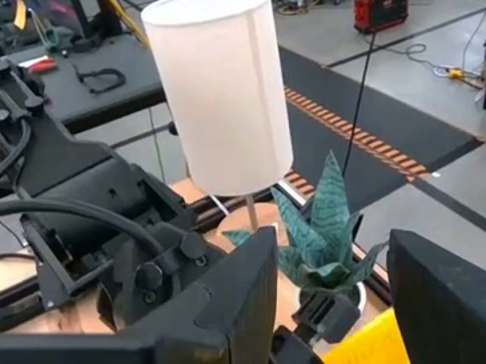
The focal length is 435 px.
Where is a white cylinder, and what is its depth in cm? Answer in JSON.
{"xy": [218, 89], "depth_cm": 51.3}
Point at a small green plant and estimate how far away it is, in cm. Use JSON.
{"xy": [326, 235], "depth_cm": 53.1}
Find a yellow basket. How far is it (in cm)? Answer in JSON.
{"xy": [373, 359], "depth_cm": 37.7}
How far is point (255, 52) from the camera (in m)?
0.50
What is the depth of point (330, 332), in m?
0.30
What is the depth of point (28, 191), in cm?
26.6
